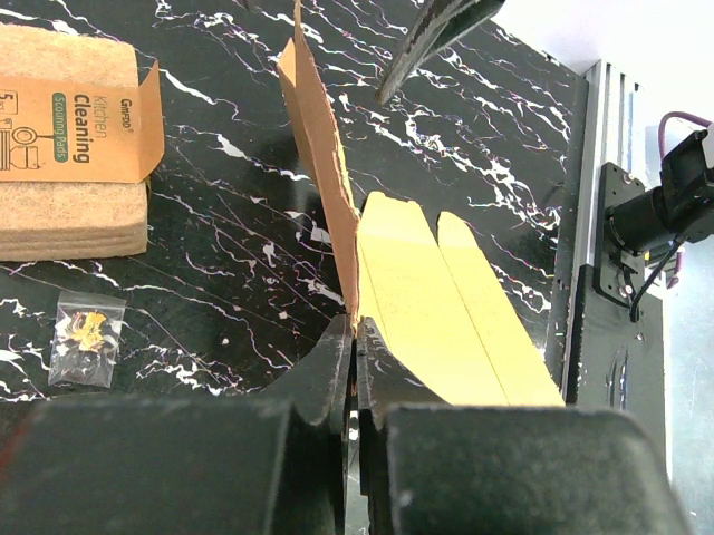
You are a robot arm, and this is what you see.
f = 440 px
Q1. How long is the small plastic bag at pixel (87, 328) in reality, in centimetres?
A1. 6.0 centimetres

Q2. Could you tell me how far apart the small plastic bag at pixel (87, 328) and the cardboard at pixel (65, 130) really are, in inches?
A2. 5.1 inches

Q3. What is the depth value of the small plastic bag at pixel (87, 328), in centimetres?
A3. 28.6 centimetres

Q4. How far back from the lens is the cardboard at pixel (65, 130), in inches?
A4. 11.0 inches

